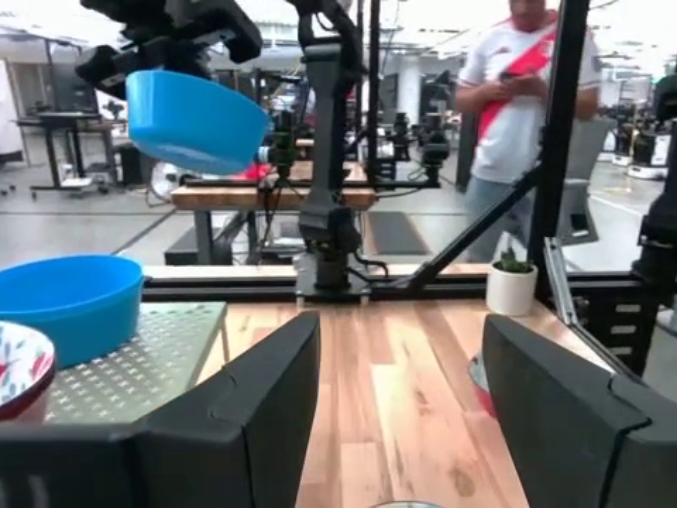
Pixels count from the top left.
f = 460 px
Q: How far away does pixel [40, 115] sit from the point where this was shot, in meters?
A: 5.215 m
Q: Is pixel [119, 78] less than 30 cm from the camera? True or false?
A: False
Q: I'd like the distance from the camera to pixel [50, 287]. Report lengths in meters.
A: 0.407 m
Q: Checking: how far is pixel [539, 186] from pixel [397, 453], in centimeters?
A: 50.7 cm
